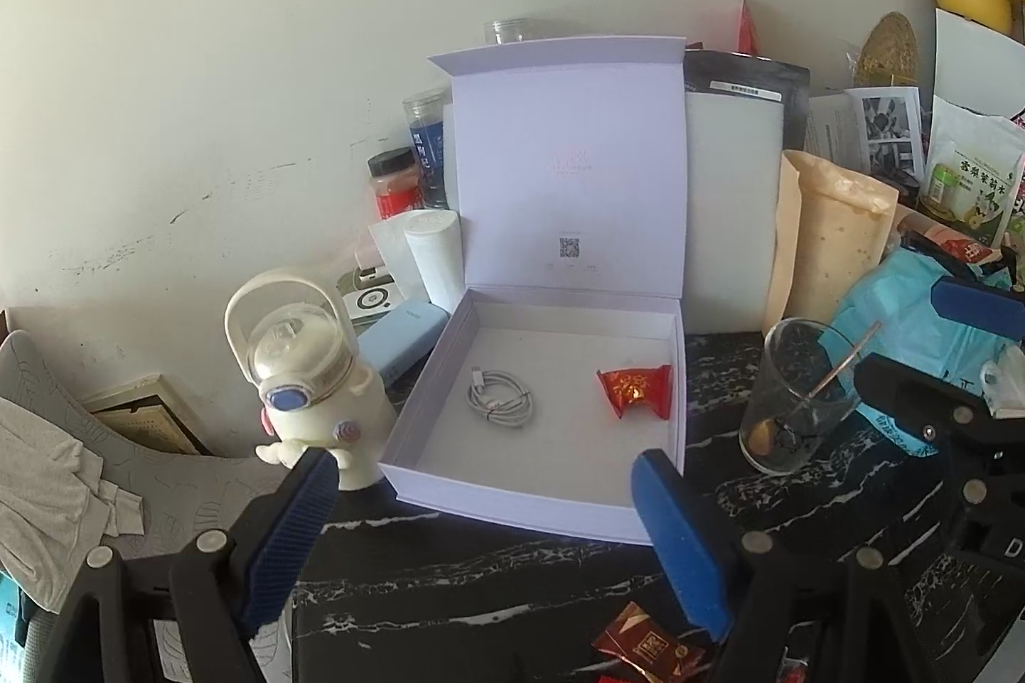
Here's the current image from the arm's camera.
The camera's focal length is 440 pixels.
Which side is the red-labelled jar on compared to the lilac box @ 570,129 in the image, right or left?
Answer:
left
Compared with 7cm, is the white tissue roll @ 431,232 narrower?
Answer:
yep
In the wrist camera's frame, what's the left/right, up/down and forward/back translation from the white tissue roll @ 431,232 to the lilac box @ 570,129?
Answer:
right: 13.1cm, up: 8.7cm, back: 5.5cm
